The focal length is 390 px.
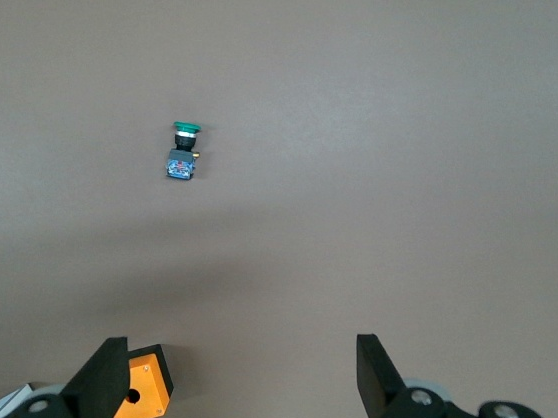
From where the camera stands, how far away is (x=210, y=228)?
57.6 centimetres

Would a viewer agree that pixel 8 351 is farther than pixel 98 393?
Yes

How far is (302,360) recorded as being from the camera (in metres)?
0.607

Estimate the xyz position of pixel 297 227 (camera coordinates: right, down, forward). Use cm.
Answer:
(2.7, 2.7, 58.2)

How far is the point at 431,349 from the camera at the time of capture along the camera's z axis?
0.615 metres

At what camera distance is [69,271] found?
1.882 feet

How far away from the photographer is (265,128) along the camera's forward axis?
0.563m

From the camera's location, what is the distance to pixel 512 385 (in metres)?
0.627

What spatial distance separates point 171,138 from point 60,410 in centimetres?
49.3

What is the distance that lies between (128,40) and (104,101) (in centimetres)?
9.3

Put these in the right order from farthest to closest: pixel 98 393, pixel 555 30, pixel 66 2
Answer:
1. pixel 555 30
2. pixel 66 2
3. pixel 98 393

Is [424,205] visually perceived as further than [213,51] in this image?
Yes

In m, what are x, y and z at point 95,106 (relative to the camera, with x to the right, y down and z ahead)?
(-0.266, -0.148, 0.547)

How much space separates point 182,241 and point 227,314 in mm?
131

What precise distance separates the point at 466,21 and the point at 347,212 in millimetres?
325

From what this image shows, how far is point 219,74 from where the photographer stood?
55.0 centimetres

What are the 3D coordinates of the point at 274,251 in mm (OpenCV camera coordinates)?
(-7, 64, 585)

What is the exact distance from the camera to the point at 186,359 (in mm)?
598

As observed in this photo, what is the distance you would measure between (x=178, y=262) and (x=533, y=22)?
24.73 inches

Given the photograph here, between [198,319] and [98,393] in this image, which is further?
[198,319]

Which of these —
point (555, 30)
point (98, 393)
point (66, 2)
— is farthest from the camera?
point (555, 30)

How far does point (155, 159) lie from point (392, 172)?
0.350m

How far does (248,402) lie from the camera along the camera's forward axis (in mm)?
612
